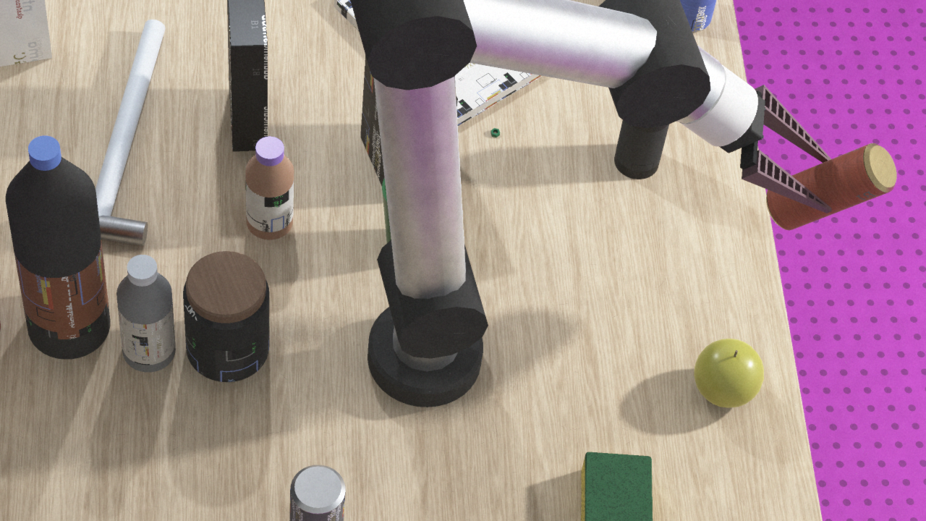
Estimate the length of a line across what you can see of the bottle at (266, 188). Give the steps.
Actual size ≈ 5.1 cm
Edge pixels: (246, 188), (293, 188)
Size in the image = 293 - 246 = 47 px
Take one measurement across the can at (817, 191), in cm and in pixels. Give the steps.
Actual size ≈ 13.9 cm
Edge pixels: (769, 211), (893, 162)
Size in the image = √((893 - 769)² + (211 - 162)²) = 133 px
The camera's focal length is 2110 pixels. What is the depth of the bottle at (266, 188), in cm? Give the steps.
Distance = focal length · actual size / size in the image = 2110 · 5.1 / 47 = 229.0 cm
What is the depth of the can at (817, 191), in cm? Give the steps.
Distance = focal length · actual size / size in the image = 2110 · 13.9 / 133 = 220.5 cm
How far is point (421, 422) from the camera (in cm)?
222.6
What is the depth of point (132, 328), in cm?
216.8
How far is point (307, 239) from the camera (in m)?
2.35
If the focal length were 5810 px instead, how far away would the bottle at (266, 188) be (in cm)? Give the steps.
Distance = focal length · actual size / size in the image = 5810 · 5.1 / 47 = 630.4 cm
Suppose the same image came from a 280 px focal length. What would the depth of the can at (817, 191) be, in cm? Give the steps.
Distance = focal length · actual size / size in the image = 280 · 13.9 / 133 = 29.3 cm
